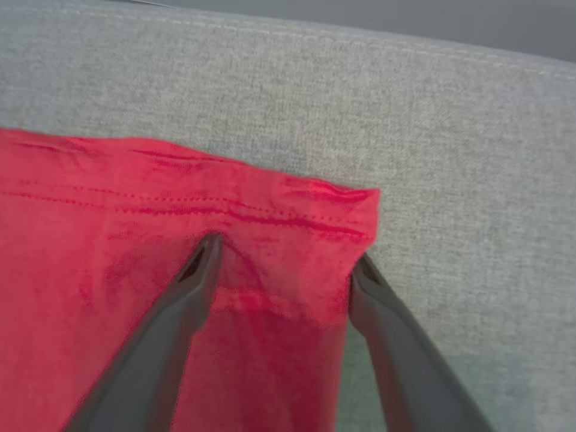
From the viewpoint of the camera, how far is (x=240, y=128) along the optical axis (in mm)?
121

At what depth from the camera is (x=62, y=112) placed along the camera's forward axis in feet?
0.382

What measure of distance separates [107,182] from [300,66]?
0.092m

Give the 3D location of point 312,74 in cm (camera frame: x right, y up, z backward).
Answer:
(1.0, 6.1, -12.7)

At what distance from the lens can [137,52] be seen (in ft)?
0.403

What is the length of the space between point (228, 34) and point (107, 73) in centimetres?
5.5

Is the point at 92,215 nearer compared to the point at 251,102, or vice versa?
the point at 92,215

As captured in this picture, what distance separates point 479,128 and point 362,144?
0.050 metres

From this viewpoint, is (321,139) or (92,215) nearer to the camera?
(92,215)

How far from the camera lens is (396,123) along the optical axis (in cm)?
12.6

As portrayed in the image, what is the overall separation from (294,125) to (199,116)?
0.131ft

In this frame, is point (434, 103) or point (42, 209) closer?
point (42, 209)

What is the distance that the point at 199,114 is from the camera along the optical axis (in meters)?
0.121

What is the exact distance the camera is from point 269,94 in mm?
124

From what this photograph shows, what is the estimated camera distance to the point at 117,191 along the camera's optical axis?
10.4cm

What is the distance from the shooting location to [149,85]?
0.121 meters

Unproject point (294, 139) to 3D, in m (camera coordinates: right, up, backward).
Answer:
(0.003, 0.032, -0.122)

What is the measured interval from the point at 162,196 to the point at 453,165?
0.115 meters

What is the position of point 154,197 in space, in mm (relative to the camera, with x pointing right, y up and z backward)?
(-49, 7, -104)

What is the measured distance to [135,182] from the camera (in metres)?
0.105
